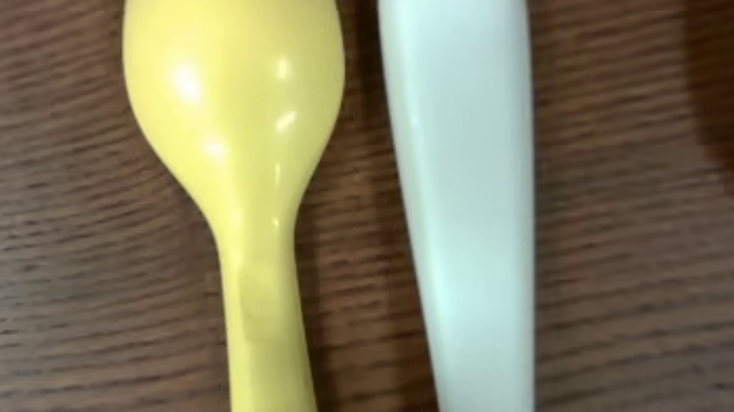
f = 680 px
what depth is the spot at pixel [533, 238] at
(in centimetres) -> Roughly 11.4 centimetres.
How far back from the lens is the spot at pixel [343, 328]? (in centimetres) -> 11.4 centimetres.
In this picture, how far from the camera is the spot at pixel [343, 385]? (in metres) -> It's about 0.114 metres away.
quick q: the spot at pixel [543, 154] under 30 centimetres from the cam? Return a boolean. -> true
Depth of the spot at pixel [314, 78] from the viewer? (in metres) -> Estimated at 0.101 metres.
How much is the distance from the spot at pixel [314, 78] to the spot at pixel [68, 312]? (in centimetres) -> That's roughly 5.8 centimetres.
